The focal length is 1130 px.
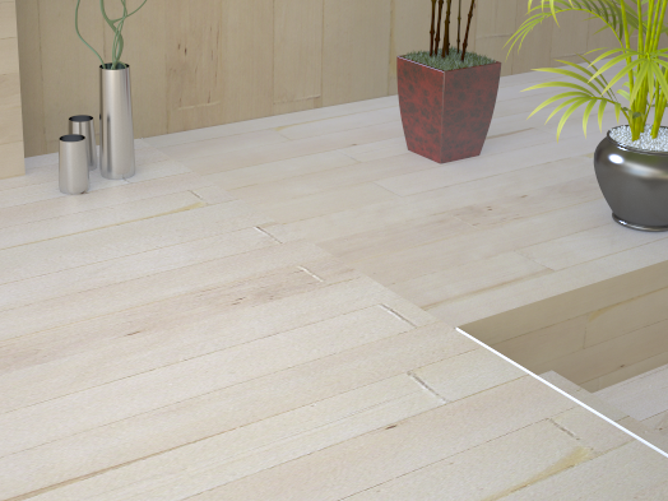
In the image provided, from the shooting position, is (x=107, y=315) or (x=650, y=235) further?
(x=650, y=235)

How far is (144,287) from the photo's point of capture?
2.29 meters

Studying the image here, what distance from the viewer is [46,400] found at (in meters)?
1.88

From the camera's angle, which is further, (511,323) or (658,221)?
(658,221)

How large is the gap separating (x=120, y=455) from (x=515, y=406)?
0.65m

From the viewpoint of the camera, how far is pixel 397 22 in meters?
3.58

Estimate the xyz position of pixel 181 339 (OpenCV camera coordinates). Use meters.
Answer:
(-0.28, 0.16, 2.09)

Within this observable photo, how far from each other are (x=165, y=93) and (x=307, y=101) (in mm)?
503

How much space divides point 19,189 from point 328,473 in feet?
4.57

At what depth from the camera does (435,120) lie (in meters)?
2.99

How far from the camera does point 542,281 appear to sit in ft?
7.80

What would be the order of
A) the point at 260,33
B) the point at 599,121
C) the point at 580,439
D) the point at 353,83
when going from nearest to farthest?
the point at 580,439
the point at 599,121
the point at 260,33
the point at 353,83

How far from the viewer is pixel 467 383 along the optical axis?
198 cm

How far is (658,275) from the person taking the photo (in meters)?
2.50

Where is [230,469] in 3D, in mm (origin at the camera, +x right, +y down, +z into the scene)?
(-156, 324, 1728)

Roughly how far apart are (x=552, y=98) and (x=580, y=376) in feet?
1.95

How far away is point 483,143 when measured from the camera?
3102 mm

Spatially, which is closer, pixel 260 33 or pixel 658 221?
pixel 658 221

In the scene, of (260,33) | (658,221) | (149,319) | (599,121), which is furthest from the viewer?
(260,33)

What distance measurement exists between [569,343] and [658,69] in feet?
1.94

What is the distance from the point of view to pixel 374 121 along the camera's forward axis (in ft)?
11.1

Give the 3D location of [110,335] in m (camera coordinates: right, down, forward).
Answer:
(-0.41, 0.16, 2.10)

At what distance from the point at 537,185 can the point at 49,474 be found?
5.29 feet
